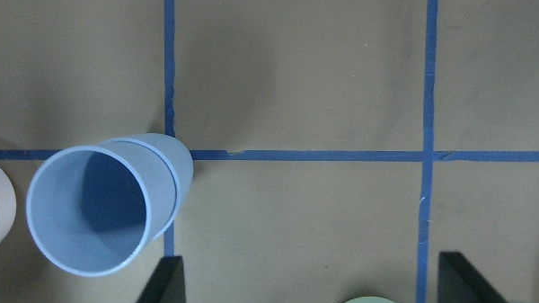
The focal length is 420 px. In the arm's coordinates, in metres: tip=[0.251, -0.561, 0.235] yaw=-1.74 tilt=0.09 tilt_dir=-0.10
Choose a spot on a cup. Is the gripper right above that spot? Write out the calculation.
Cup: pixel (101, 200)
Spot straight below the gripper: (294, 171)
Gap right in the picture ≈ -0.149 m
Gap up in the picture ≈ -0.007 m
Picture right, in the arm's axes = (cos(yaw), sin(yaw)) = (cos(-1.74), sin(-1.74)) = (-0.168, -0.986)
Picture up, in the arm's axes = (-sin(yaw), cos(yaw)) = (0.986, -0.168)
Move = gap right · picture right + gap up · picture up = -0.149 · (-0.168, -0.986) + (-0.007) · (0.986, -0.168) = (0.018, 0.148) m
Target = tip + move = (0.251, -0.561) + (0.018, 0.148) = (0.269, -0.413) m
Distance to move = √(0.018² + 0.148²) = 0.149 m
Lined up (within 0.02 m)? 0.149 ≥ 0.02, so no
